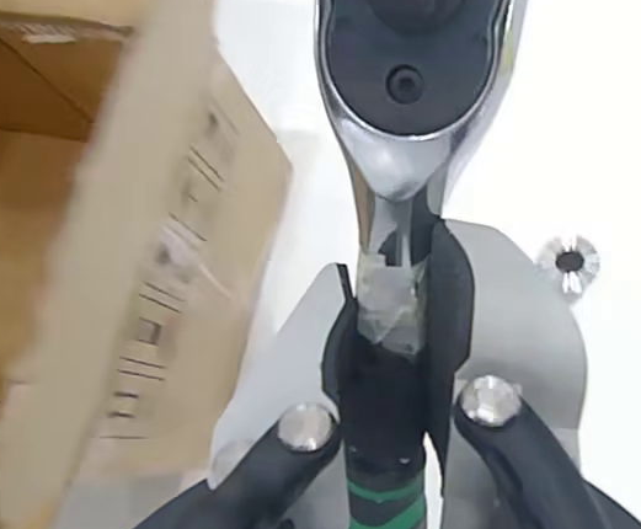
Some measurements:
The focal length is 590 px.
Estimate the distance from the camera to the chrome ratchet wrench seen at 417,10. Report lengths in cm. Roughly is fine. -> 9cm
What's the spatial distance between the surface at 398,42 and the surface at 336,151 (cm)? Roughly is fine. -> 38cm
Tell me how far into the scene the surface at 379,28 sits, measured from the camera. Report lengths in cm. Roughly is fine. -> 9cm
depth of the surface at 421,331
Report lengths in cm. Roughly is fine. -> 11cm
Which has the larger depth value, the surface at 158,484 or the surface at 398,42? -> The surface at 158,484
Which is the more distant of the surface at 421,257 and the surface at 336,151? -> The surface at 336,151
